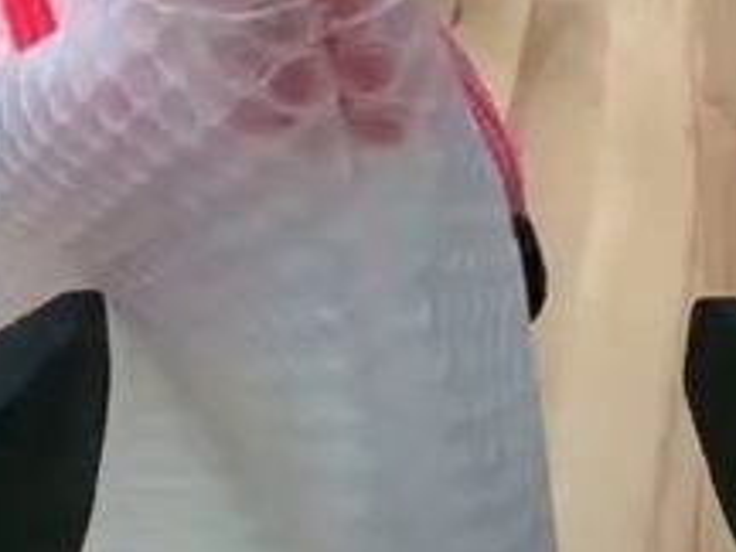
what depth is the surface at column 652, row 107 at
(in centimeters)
Roughly 51.9 cm.
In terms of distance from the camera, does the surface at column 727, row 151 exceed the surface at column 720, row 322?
Yes.
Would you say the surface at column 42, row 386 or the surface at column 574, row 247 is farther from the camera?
The surface at column 574, row 247.
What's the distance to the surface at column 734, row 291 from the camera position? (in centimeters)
Roughly 42.6 cm.
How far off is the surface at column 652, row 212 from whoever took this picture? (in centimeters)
Roughly 46.5 cm.
